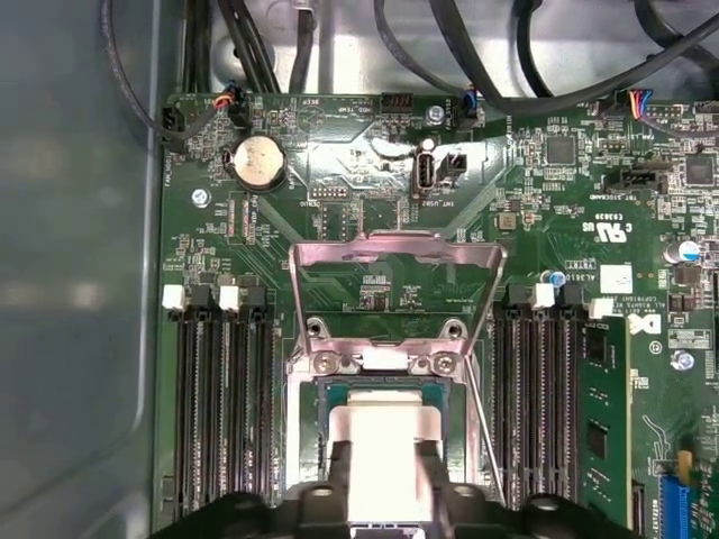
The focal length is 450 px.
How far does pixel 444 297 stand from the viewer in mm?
179

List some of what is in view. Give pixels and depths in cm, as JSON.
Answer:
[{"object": "flat square cpu", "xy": [382, 421], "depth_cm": 15.8}, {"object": "open steel-rimmed socket", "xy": [300, 439], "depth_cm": 17.4}]

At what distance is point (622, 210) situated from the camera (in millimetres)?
181

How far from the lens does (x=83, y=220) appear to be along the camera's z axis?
0.13m

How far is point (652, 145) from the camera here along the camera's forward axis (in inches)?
7.20

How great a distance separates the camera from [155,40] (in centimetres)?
17.6

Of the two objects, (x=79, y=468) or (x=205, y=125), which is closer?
(x=79, y=468)

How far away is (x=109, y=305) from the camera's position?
148 mm

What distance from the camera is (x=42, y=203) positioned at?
0.376 feet

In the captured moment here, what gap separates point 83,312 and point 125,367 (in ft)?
0.11

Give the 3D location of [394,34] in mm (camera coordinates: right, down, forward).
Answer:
(16, -108, 198)

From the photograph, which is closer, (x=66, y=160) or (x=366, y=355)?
(x=66, y=160)

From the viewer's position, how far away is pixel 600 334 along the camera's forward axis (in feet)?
0.53

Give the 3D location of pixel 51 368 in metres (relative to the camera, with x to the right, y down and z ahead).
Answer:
(-0.083, 0.025, 0.119)

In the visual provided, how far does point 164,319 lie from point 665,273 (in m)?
0.20

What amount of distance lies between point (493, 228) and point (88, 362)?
152mm

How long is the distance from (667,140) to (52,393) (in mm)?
238

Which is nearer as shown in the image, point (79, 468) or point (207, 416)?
point (79, 468)
